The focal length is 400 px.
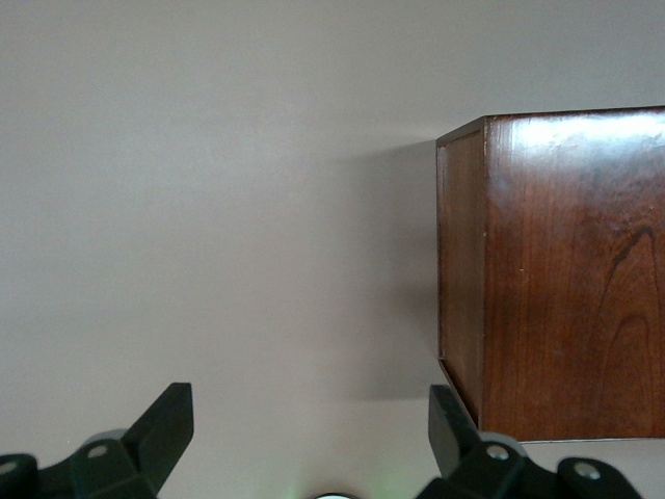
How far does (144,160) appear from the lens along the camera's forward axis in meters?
0.60

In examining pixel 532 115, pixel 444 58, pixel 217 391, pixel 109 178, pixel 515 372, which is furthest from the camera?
pixel 217 391

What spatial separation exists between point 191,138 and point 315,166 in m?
0.19

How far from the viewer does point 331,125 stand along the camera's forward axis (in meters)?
0.58

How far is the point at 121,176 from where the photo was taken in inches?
23.84

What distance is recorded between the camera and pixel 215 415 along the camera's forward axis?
66.7cm

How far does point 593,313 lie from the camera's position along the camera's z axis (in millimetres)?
406

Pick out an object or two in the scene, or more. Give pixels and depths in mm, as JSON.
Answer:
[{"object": "box", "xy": [561, 270], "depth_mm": 400}]

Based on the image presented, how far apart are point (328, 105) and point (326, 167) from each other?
8.9cm

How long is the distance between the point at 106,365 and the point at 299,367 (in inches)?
12.55

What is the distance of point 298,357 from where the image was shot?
646 mm

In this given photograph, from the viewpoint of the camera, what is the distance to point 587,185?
38.6 cm

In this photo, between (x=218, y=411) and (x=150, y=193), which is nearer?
(x=150, y=193)

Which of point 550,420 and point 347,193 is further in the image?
point 347,193

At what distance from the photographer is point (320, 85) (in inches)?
22.70

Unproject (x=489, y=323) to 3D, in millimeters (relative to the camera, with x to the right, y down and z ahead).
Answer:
(158, 71, 410)

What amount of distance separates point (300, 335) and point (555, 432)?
0.36 m

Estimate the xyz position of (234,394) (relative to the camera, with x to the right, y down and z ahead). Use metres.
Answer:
(-0.167, 0.231, 0.659)
